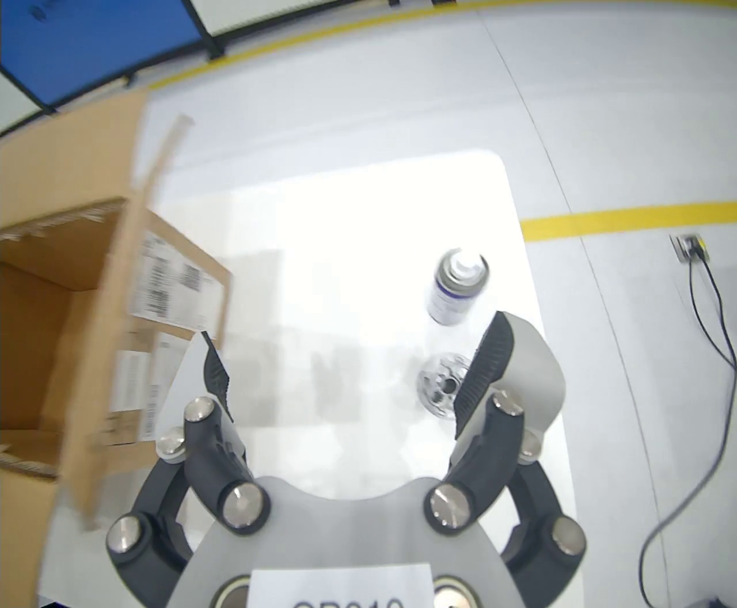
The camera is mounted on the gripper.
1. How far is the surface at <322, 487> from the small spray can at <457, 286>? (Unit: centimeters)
Around 24.2 cm.
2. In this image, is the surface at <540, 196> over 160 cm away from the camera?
Nope.
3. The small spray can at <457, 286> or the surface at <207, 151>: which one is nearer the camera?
The small spray can at <457, 286>, it seems.
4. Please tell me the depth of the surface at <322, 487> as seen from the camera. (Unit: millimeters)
Estimated at 285 mm.
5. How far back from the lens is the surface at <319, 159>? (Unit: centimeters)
Depth: 129.3 cm.
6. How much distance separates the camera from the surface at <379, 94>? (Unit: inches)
The depth is 54.8 in.
